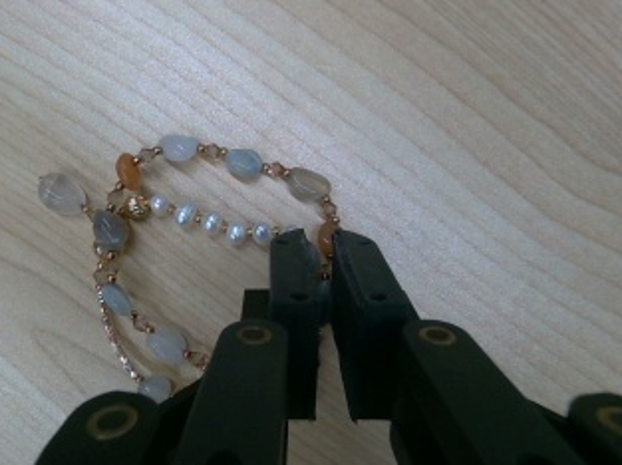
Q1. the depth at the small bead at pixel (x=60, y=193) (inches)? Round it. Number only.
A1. 4

